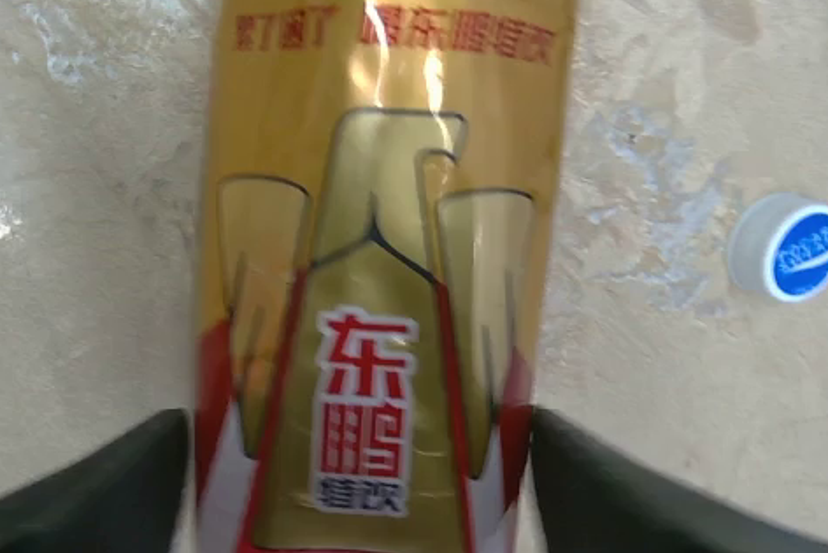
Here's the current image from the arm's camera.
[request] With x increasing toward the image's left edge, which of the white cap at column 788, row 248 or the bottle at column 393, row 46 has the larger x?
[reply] the bottle
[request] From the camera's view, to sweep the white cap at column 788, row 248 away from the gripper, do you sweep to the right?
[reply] yes
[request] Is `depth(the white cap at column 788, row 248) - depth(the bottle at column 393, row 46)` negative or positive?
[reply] positive
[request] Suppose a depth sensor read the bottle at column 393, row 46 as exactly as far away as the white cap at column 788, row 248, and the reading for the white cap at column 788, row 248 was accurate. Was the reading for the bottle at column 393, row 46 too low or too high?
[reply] too high
